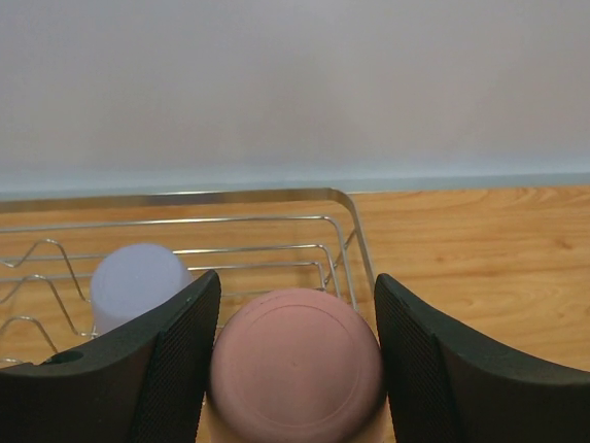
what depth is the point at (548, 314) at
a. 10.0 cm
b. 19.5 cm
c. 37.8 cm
c. 37.8 cm
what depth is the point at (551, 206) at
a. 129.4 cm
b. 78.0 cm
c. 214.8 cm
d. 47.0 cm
d. 47.0 cm
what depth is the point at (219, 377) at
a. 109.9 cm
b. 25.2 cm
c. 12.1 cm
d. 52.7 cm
c. 12.1 cm
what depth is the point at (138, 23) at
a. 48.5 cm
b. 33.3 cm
b. 33.3 cm
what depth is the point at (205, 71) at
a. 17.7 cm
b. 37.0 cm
b. 37.0 cm
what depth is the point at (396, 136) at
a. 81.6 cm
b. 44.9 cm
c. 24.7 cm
b. 44.9 cm
